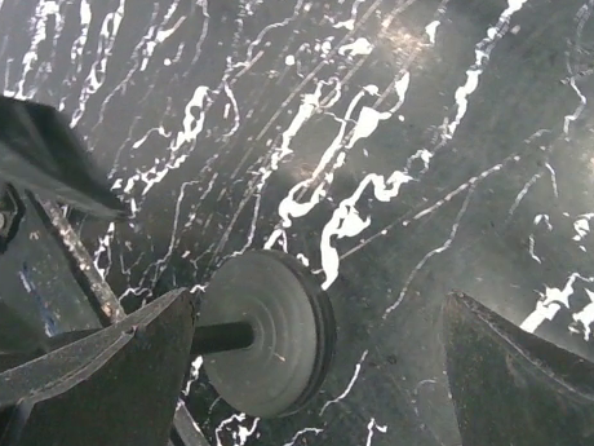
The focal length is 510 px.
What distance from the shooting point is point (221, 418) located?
36.3 cm

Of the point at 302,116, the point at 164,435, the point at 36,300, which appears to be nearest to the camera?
the point at 164,435

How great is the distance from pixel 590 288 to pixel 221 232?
0.245 metres

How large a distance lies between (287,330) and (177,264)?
13.6 cm

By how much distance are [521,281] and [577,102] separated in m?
0.089

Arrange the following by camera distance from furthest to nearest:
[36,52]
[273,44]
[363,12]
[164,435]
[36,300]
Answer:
[36,52]
[36,300]
[273,44]
[363,12]
[164,435]

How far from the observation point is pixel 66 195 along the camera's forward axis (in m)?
0.237

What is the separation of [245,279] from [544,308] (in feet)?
0.599

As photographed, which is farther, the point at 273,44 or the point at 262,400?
the point at 273,44

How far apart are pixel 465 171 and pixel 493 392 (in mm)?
182

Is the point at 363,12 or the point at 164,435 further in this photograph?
the point at 363,12

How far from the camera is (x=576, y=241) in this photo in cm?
22.9

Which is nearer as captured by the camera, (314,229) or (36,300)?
(314,229)

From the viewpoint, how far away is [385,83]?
0.299m

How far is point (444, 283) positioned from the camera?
0.267 m

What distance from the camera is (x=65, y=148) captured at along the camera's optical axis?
259 mm

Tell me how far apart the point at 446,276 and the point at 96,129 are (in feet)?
1.225

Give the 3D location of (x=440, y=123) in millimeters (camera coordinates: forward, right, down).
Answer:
(275, 79, -54)

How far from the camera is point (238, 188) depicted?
0.369 metres

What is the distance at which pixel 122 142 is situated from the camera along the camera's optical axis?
18.31 inches

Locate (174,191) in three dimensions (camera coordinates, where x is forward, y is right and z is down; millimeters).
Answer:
(413, -98, -25)

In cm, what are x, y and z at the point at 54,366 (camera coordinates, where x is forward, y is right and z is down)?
(9.0, -4.2, 2.5)

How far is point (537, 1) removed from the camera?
0.248 metres
